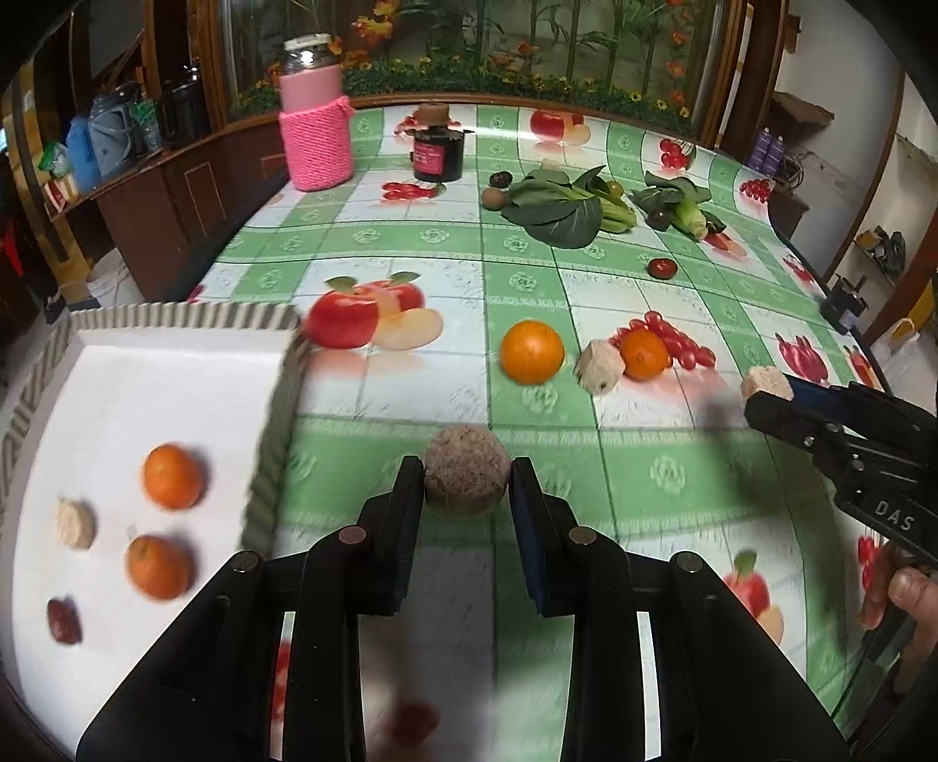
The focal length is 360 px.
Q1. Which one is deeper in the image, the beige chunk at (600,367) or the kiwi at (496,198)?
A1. It would be the kiwi.

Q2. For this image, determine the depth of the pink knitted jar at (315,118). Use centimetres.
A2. Close to 27.3 centimetres.

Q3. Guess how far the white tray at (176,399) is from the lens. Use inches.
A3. 6.5 inches from the camera.

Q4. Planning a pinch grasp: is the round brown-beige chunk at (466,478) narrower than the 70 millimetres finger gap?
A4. yes

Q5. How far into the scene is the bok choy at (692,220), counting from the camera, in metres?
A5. The bok choy at (692,220) sits about 0.322 metres away.

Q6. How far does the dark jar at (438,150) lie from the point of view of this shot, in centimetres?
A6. It's about 32.8 centimetres away.

